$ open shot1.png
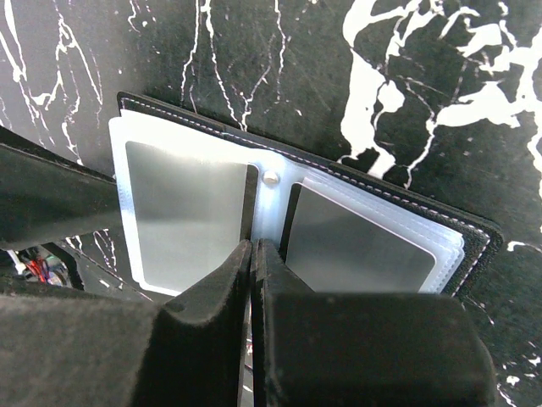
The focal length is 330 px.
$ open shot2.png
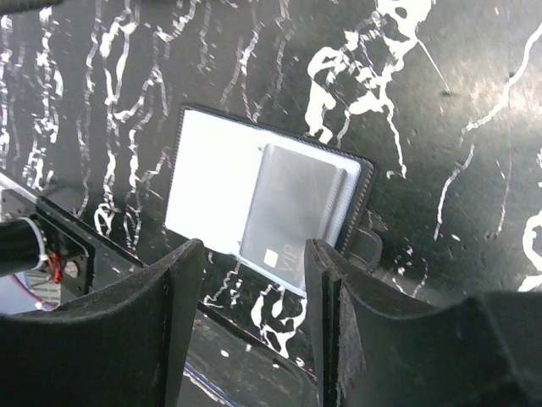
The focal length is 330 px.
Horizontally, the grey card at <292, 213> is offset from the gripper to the right.
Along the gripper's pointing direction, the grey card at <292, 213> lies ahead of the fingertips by 0.05 m.
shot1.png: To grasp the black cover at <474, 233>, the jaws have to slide right.
